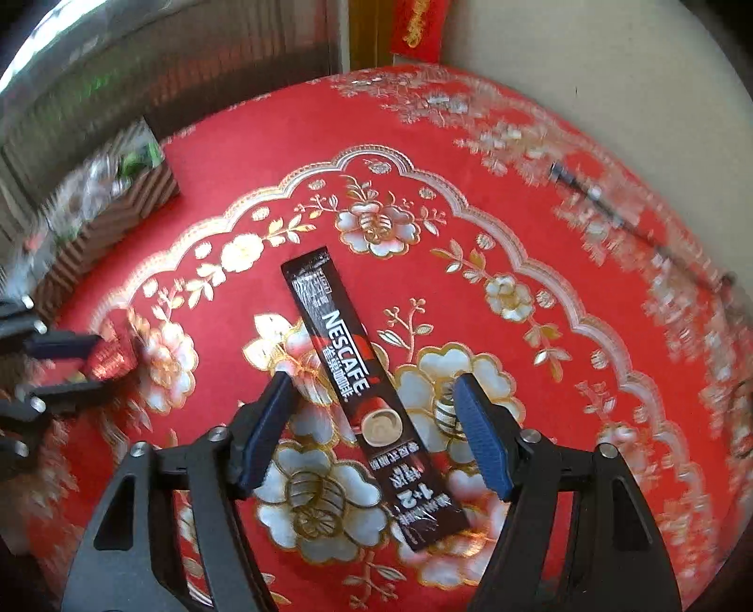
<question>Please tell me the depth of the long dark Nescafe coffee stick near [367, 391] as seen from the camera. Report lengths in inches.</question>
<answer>Roughly 4.4in.</answer>
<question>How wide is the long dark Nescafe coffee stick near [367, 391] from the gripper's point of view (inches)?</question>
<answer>I'd put it at 0.9in.</answer>
